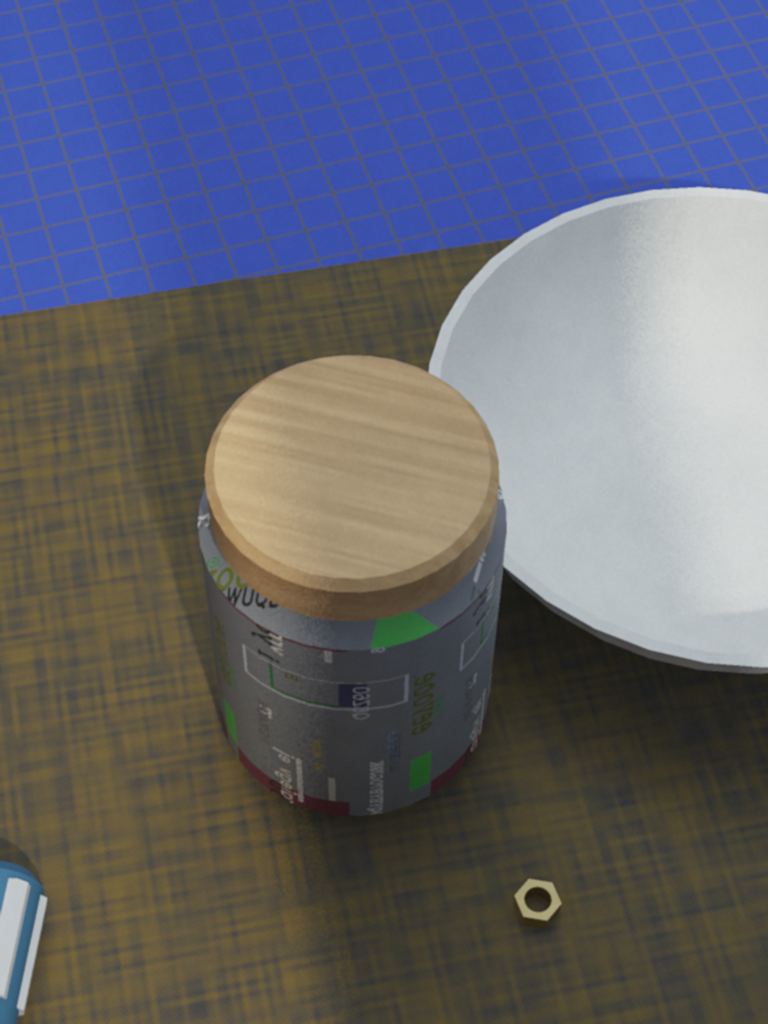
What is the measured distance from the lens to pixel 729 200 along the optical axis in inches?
20.64

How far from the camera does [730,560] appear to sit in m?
0.503

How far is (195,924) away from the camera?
447 mm

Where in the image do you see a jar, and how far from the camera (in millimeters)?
[353,581], 380 millimeters

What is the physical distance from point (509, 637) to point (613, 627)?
0.180ft

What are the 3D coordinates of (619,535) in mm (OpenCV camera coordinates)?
(63, 6, 507)

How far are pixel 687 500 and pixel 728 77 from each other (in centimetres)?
17.6

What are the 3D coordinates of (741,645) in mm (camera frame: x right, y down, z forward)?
(90, 34, 478)

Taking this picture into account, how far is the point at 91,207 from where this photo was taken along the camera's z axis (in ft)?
1.910

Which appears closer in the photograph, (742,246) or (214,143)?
(742,246)

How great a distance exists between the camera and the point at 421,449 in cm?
39.9

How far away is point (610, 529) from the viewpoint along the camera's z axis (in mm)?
508

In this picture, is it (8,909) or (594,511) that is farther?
(594,511)

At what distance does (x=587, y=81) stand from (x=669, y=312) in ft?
0.383

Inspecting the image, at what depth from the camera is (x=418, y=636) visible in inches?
15.57

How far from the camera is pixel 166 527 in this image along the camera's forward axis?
512 millimetres

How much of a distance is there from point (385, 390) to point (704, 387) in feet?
0.514

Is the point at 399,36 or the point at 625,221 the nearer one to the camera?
the point at 625,221
